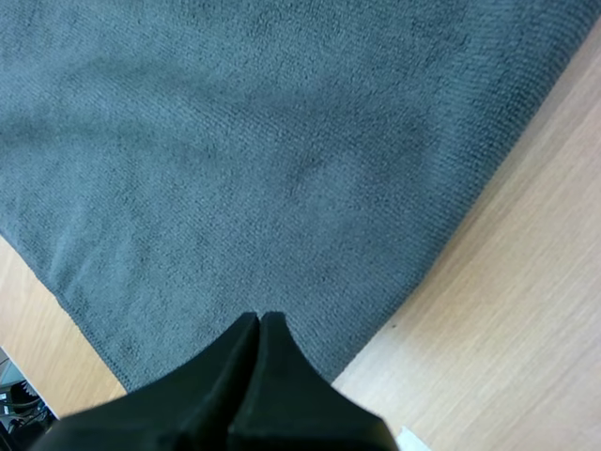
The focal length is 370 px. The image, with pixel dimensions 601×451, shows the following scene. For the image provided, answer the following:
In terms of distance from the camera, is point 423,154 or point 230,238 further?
point 230,238

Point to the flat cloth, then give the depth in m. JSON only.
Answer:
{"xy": [282, 141], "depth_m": 0.163}

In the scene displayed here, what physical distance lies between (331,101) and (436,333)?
10.6 cm

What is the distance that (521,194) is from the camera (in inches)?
5.33

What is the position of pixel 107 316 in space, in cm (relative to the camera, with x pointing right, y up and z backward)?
(-11.2, -5.0, -20.6)

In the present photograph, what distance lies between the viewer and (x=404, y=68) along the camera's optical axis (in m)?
0.145

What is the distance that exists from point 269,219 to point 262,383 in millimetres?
104

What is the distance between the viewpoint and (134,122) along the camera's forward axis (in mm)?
189

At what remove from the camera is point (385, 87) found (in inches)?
5.81

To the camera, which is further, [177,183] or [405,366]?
[177,183]

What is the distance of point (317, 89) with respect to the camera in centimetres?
15.7

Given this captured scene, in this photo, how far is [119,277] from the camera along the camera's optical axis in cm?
20.0

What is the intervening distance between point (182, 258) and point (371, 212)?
0.099 m

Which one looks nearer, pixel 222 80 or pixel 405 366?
pixel 405 366

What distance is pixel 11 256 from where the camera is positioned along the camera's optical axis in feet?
0.793

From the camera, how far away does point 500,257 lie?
138 millimetres

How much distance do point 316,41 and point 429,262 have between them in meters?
0.105

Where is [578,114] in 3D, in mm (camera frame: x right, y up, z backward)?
(98, 41, -129)
